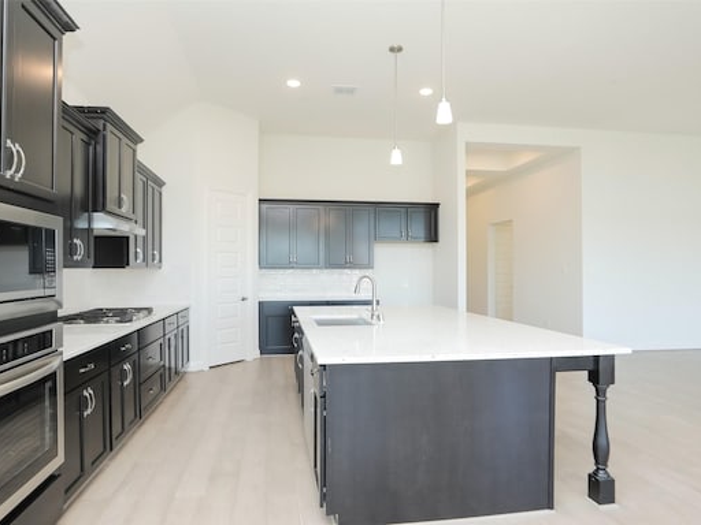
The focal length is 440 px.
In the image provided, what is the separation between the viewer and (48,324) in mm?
1787

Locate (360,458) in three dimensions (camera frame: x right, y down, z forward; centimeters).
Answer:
(5, 92, 204)

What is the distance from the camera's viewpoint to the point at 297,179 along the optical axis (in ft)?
22.2

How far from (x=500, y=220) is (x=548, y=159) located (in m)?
1.76

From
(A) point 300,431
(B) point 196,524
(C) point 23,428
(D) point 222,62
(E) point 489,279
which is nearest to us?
(C) point 23,428

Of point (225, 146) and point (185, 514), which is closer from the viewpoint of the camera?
point (185, 514)

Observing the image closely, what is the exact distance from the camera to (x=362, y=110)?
5.67 meters

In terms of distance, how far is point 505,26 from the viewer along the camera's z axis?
373 centimetres

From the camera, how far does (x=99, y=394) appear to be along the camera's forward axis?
2519mm

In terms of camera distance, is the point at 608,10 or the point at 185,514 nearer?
the point at 185,514

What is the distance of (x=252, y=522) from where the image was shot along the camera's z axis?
212 centimetres

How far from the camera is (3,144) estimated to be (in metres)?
1.49

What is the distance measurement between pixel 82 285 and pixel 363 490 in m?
3.59

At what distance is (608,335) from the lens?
6441 millimetres

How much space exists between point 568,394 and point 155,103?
17.4 feet

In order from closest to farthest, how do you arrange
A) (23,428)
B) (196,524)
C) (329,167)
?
(23,428), (196,524), (329,167)

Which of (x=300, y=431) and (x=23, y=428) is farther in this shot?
(x=300, y=431)

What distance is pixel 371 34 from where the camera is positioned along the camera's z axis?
3.87m

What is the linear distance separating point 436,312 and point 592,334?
12.4 ft

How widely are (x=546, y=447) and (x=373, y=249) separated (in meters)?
4.62

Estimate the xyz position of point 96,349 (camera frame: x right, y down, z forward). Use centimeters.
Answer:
(-146, 50, 248)

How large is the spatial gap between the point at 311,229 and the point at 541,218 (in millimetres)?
3839

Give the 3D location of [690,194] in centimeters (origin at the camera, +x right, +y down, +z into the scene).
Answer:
(517, -103, 674)
